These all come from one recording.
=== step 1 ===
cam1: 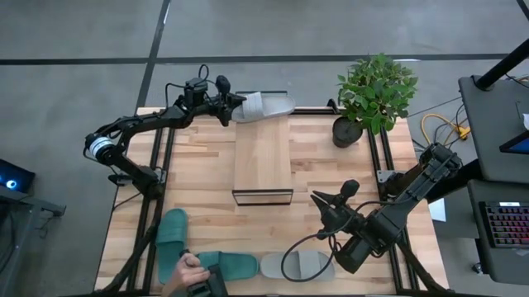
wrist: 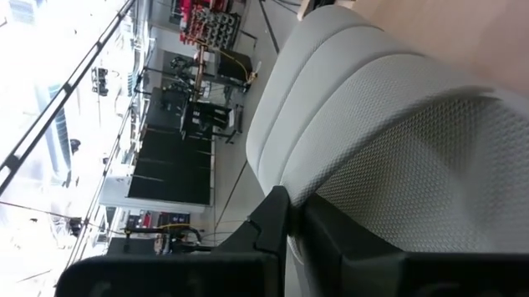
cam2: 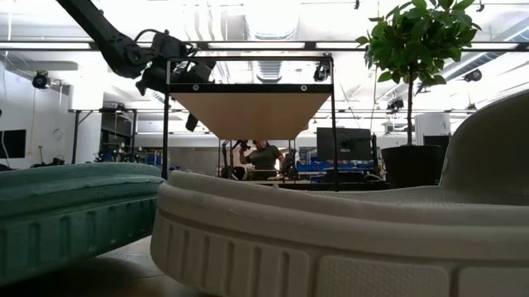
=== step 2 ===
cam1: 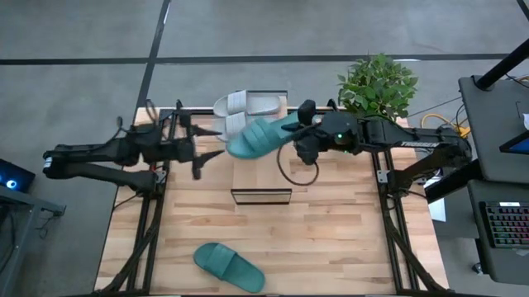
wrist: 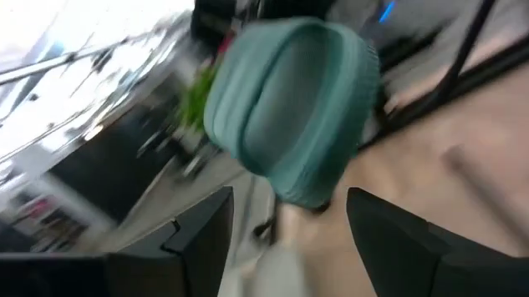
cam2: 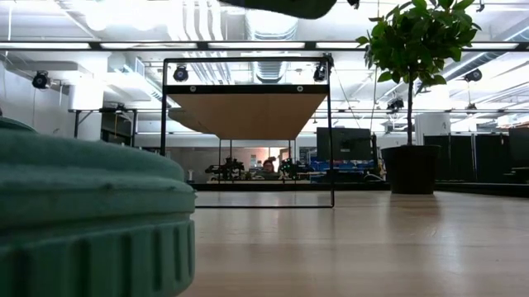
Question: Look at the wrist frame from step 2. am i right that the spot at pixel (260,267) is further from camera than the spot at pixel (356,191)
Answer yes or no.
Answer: yes

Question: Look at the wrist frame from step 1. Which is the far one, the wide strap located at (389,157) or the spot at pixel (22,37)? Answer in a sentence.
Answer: That would be the spot at pixel (22,37).

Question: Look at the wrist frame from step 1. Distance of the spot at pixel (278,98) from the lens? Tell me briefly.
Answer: About 12.3 cm from the camera.

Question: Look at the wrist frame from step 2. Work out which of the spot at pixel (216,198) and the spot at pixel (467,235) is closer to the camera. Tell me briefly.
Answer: The spot at pixel (216,198), I think.

